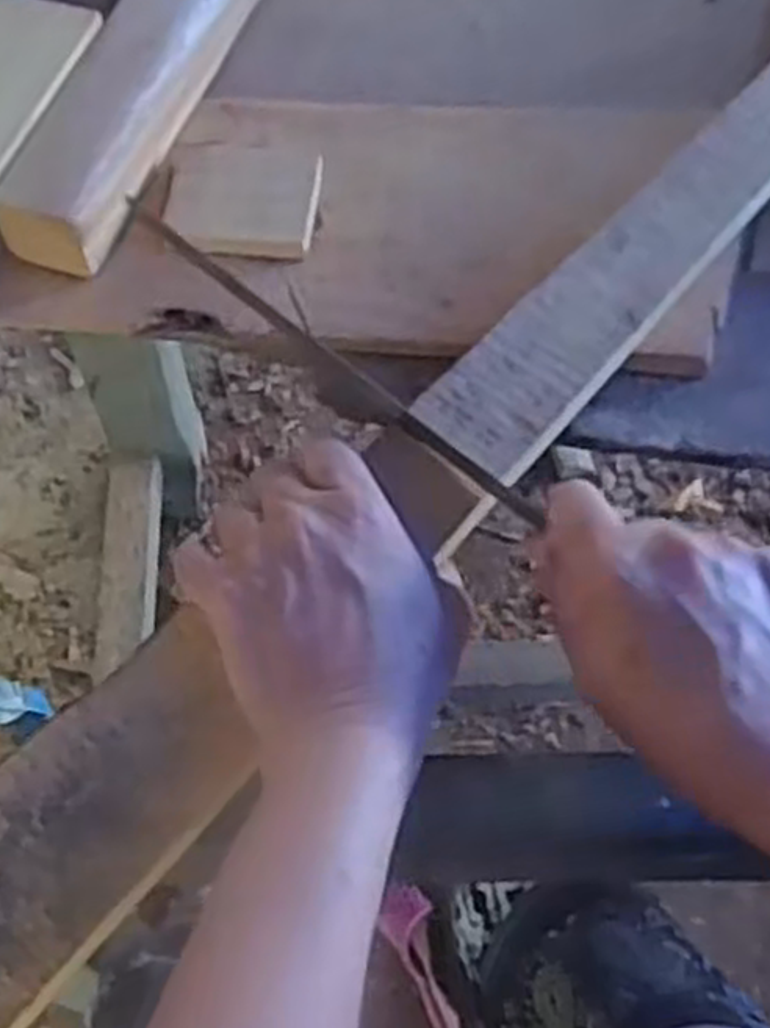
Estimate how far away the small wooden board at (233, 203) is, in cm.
52.4
